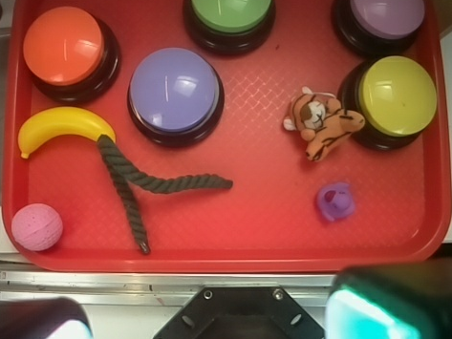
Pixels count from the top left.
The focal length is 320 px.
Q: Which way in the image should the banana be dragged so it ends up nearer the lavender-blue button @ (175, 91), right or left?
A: right
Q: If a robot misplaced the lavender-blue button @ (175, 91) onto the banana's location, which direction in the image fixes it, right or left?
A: right
